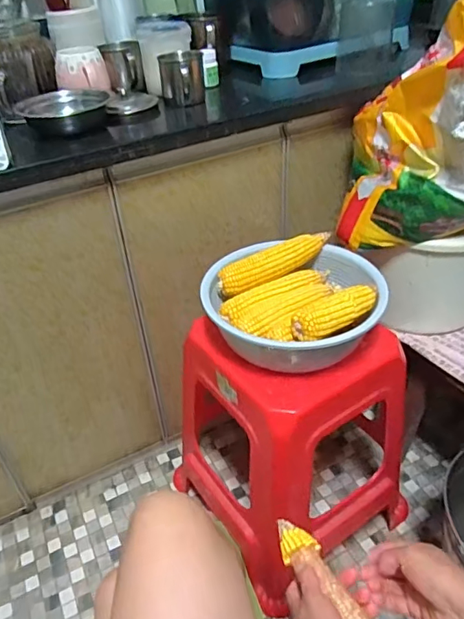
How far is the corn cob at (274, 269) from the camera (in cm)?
84.7
